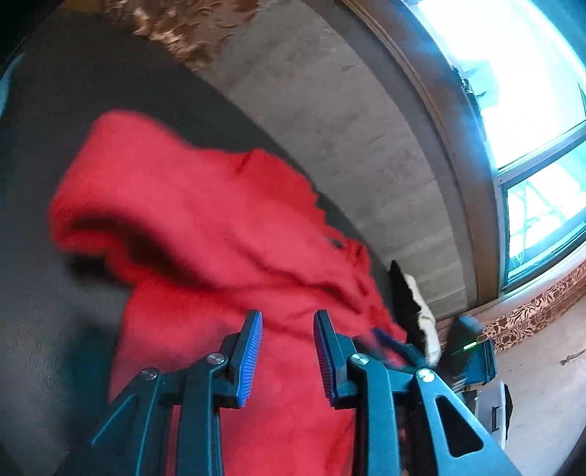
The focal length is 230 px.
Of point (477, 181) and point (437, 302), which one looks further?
point (437, 302)

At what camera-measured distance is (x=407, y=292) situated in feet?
1.847

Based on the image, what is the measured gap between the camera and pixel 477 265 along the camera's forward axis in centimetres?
65.0

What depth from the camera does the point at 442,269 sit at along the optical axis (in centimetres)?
68.6

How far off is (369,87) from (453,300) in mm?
915

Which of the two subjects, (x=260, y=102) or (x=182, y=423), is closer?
(x=182, y=423)

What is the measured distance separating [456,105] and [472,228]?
1.321 feet

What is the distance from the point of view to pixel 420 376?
0.065 m

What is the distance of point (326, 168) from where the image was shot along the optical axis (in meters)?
0.499

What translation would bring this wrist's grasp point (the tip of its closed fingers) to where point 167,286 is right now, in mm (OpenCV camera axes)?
(-80, -13, 4)

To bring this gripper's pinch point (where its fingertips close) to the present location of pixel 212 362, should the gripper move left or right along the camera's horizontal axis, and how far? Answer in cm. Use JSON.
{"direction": "left", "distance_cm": 2.9}

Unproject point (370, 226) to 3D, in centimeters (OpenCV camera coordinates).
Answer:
(22.8, -7.7, 60.6)

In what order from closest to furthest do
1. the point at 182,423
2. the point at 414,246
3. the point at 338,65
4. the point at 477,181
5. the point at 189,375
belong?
the point at 182,423 → the point at 189,375 → the point at 338,65 → the point at 477,181 → the point at 414,246

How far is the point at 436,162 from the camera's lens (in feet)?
1.445

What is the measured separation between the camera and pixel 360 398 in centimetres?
6.4

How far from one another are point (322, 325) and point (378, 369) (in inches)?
1.59

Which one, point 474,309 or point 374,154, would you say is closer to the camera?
point 374,154

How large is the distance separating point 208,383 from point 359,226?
1.989 feet

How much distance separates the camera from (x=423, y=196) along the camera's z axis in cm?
51.1

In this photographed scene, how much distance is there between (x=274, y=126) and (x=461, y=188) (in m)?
0.519

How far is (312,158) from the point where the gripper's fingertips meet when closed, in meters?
0.439

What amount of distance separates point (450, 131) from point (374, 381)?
1.890 ft

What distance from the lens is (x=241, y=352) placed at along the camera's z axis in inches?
3.36

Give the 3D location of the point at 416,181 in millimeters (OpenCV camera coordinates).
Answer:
(319, -181, 482)

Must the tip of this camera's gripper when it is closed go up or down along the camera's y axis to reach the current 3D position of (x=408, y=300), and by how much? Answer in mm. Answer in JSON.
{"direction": "down", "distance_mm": 94}

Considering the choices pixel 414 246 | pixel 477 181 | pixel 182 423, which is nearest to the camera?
pixel 182 423

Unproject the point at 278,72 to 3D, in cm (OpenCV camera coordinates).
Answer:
(-2.1, -36.1, 34.6)
